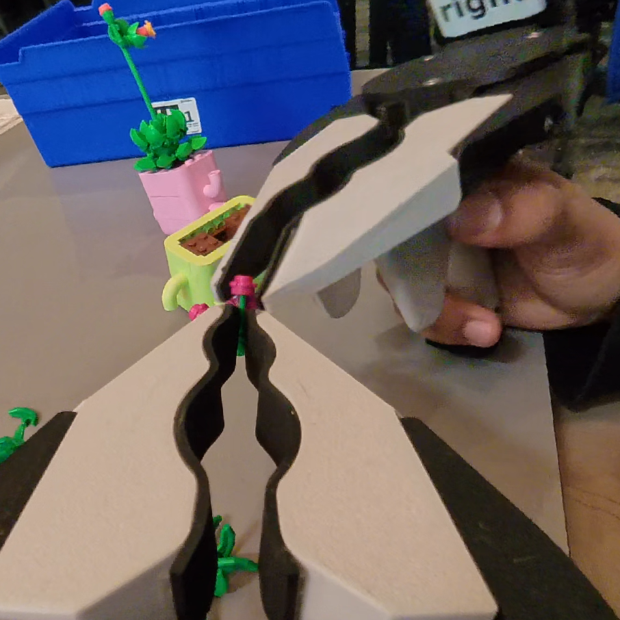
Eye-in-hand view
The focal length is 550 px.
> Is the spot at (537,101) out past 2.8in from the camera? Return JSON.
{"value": true}
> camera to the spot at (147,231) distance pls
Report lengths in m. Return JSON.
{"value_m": 0.396}
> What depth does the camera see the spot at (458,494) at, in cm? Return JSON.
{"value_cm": 8.1}
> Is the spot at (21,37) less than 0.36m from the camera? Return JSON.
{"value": false}
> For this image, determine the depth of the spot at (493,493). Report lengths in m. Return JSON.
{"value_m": 0.082}
